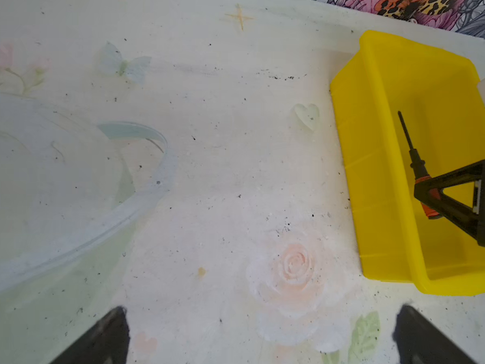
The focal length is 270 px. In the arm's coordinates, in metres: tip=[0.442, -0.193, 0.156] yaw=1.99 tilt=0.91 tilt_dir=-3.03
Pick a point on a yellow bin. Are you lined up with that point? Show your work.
Yellow bin: at (409, 77)
Spot straight below the gripper: (198, 307)
Error right in the image ≈ 0.243 m
Error up in the image ≈ 0.246 m
Image right, in the arm's axes = (cos(yaw), sin(yaw)) = (cos(1.99), sin(1.99)) = (-0.407, 0.913)
Image up, in the arm's axes = (-sin(yaw), cos(yaw)) = (-0.913, -0.407)
Move = error right * image right + error up * image up = 0.243 * (-0.407, 0.913) + 0.246 * (-0.913, -0.407) = (-0.323, 0.122) m
Goal = tip + move = (0.442, -0.193) + (-0.323, 0.122) = (0.119, -0.071) m
Length of the move = sqrt((-0.323)^2 + 0.122^2) = 0.345 m
Lined up (within 0.02 m)? 0.345 >= 0.02, so no
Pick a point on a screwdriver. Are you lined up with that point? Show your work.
Screwdriver: at (417, 164)
Spot straight below the gripper: (198, 307)
Error right in the image ≈ 0.224 m
Error up in the image ≈ 0.129 m
Image right, in the arm's axes = (cos(yaw), sin(yaw)) = (cos(1.99), sin(1.99)) = (-0.407, 0.913)
Image up, in the arm's axes = (-sin(yaw), cos(yaw)) = (-0.913, -0.407)
Move = error right * image right + error up * image up = 0.224 * (-0.407, 0.913) + 0.129 * (-0.913, -0.407) = (-0.209, 0.152) m
Goal = tip + move = (0.442, -0.193) + (-0.209, 0.152) = (0.233, -0.041) m
Length of the move = sqrt((-0.209)^2 + 0.152^2) = 0.258 m
Lined up (within 0.02 m)? 0.258 >= 0.02, so no
